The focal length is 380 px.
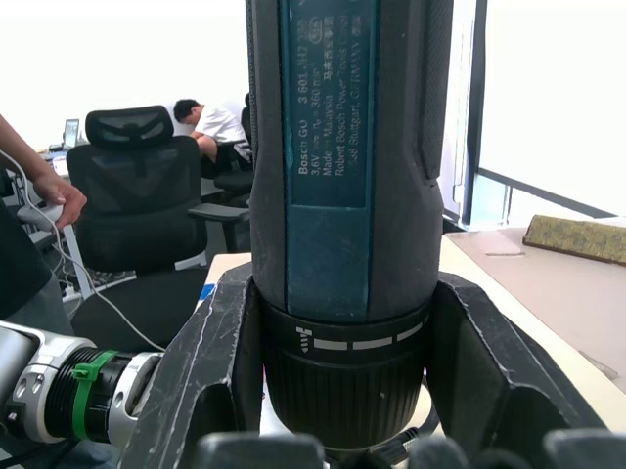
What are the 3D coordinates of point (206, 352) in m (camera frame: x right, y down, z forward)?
(-0.016, 0.019, 0.060)

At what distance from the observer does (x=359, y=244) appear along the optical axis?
0.212 feet

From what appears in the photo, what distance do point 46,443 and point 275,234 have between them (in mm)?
270

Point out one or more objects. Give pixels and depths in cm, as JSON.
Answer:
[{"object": "screwdriver", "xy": [347, 194], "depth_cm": 6.3}]

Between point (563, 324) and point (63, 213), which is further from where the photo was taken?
point (63, 213)

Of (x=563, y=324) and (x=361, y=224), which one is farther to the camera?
(x=563, y=324)

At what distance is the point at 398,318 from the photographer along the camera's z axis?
70 mm

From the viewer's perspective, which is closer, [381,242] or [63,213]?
[381,242]

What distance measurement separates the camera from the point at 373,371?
0.072 meters

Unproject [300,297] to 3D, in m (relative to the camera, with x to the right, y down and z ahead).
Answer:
(-0.002, 0.012, 0.069)

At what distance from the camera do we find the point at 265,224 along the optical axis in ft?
0.226

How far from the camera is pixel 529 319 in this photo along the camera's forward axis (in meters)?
0.421

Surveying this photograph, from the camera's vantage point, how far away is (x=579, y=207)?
37.72 inches

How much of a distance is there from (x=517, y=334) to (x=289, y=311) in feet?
0.129

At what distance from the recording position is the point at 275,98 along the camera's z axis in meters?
0.062

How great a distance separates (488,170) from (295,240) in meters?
1.467

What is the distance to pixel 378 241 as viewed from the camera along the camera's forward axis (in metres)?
0.064

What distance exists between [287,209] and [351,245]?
12 mm
